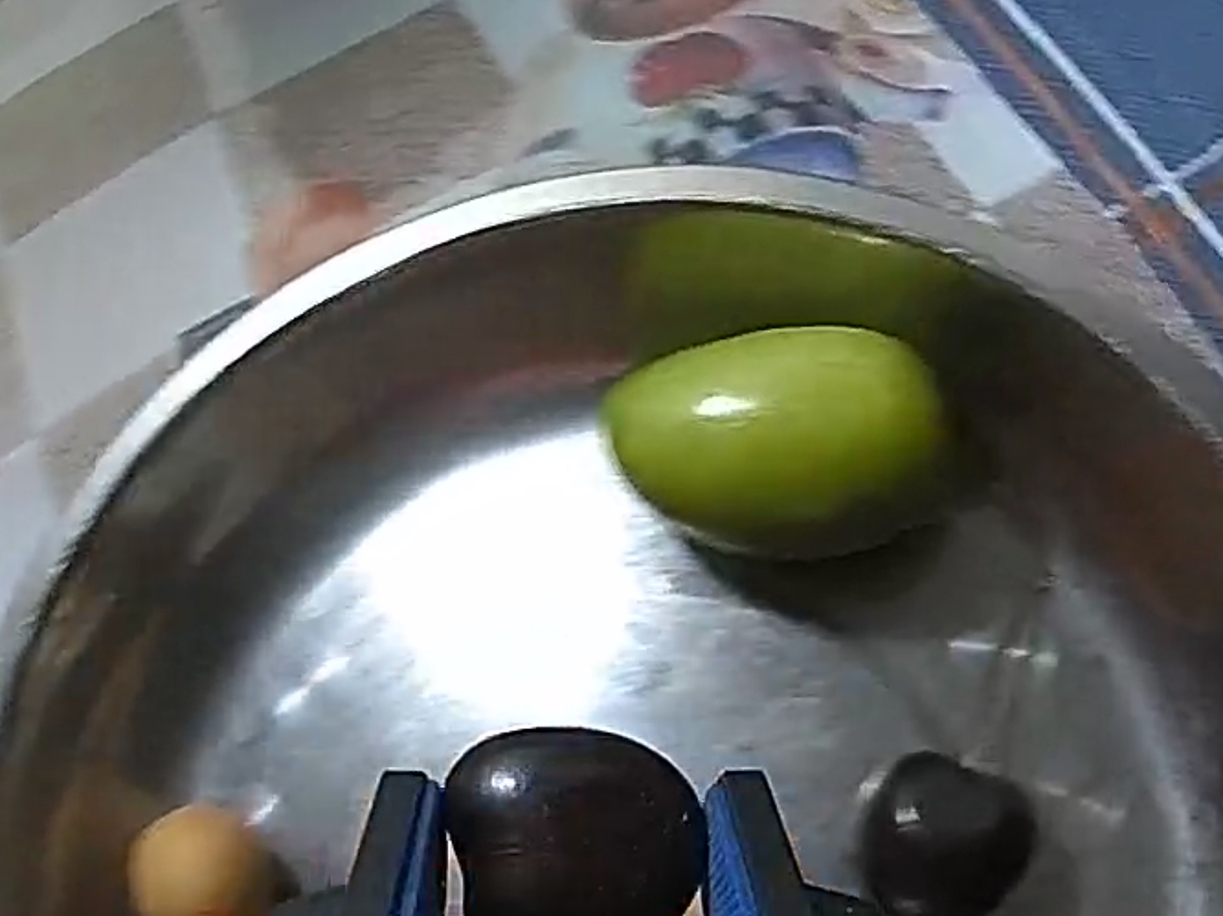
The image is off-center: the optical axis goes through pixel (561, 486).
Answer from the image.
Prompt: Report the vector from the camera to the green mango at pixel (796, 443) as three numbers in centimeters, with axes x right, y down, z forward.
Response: (3.5, -1.1, 16.5)

